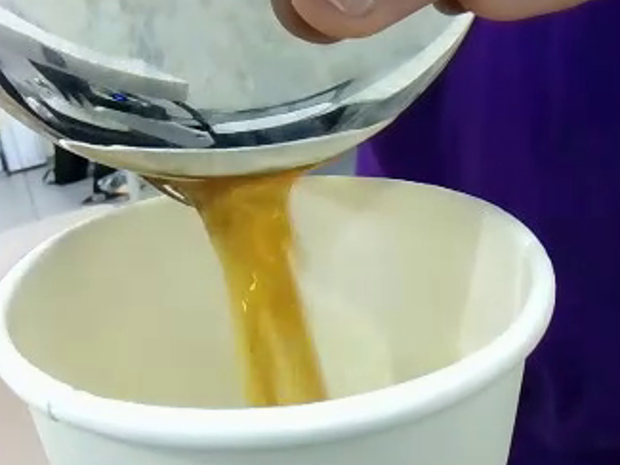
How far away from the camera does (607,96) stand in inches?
8.54

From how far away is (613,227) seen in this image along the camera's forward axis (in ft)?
0.76

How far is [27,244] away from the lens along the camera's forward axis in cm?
73.9

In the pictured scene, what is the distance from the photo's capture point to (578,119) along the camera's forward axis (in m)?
0.23
